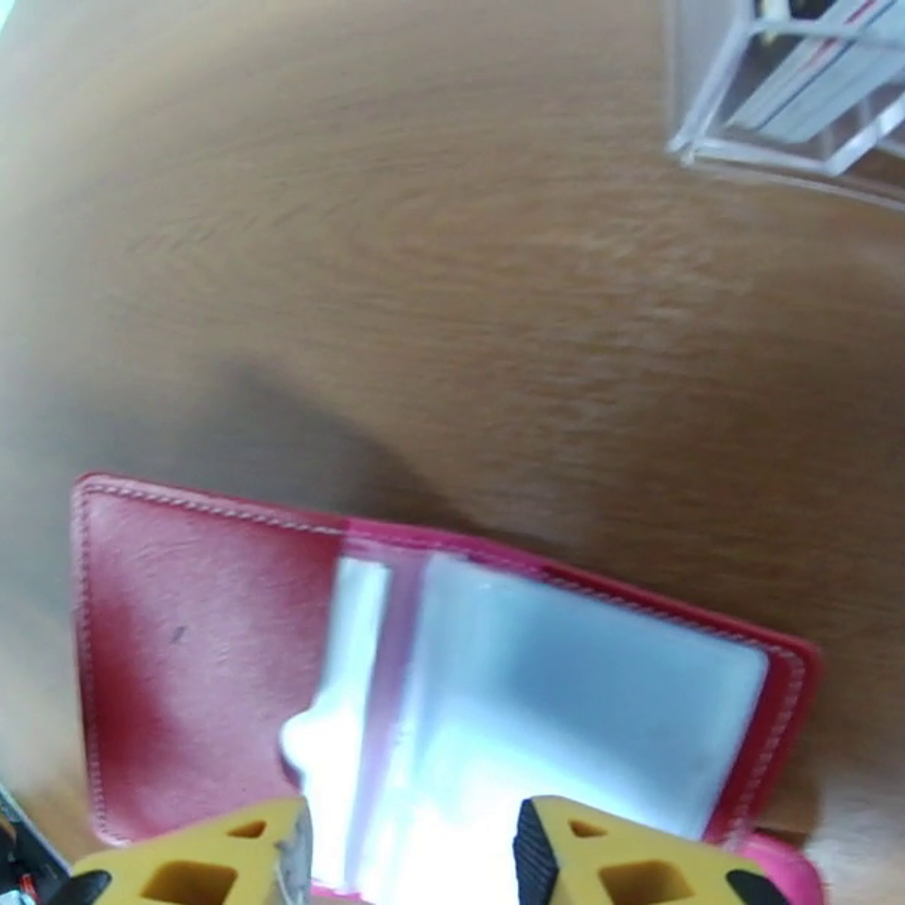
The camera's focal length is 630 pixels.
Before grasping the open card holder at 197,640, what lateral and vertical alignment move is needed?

Relative to where the gripper currently aims, the open card holder at 197,640 lies 0.053 m left and 0.000 m up.

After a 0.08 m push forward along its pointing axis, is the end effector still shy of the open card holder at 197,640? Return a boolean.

false

